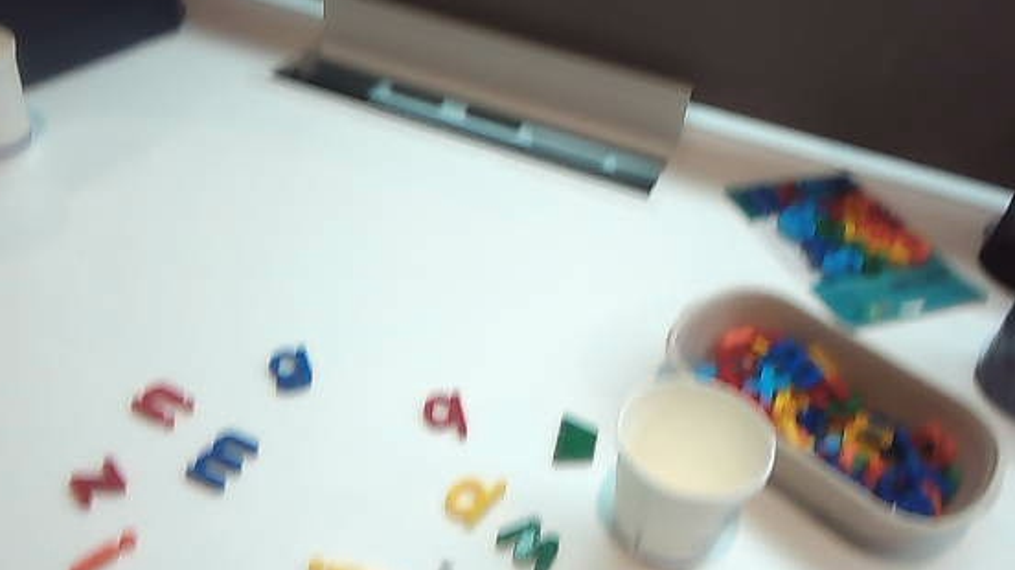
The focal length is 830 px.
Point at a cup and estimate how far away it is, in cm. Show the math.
Location: (695, 440)
Edge pixels: (688, 566), (700, 383)
Span in pixels = √((700 − 688)² + (566 − 383)²) = 183 px
Physical span ≈ 9.1 cm
Distance = focal length × physical span ÷ span in pixels = 830 × 9.1 ÷ 183 = 41.3 cm
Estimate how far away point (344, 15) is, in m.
0.811
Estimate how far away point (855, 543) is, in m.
0.457
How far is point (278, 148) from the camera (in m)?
0.687
